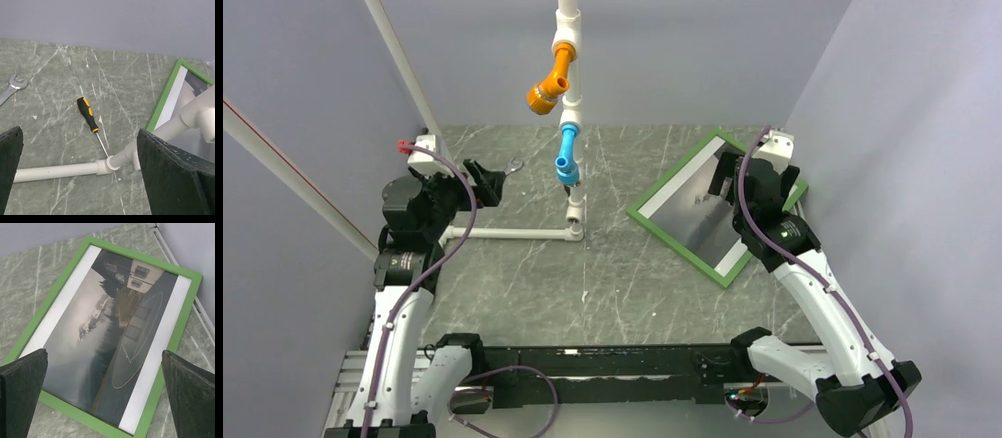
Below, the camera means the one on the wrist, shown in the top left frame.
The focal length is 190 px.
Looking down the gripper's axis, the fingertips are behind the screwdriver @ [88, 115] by 9.0 in.
